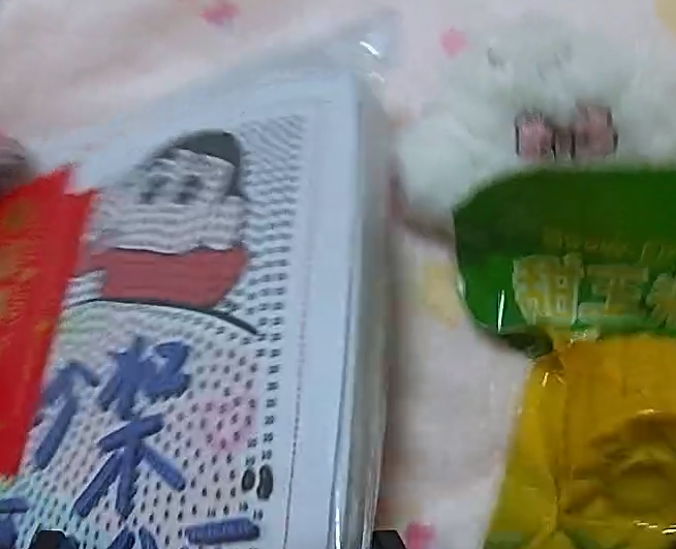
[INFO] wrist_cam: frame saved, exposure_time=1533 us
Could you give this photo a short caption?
Assorted packages and a fluffy toy
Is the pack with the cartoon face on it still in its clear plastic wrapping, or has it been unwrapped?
Still wrapped
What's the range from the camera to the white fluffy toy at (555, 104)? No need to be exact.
About 18 cm.
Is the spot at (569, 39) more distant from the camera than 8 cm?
Yes.
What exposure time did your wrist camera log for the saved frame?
1533 us
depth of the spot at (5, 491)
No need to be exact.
About 14 cm.
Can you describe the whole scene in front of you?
I see a plastic-wrapped white pack with a cartoon face and blue Chinese characters, with something red overlapping its left side. On the right, a green and yellow package lies in front of a fluffy white toy with a pink bow. Everything rests on a pale pink cloth with small printed shapes, and the picture is a bit blurry.
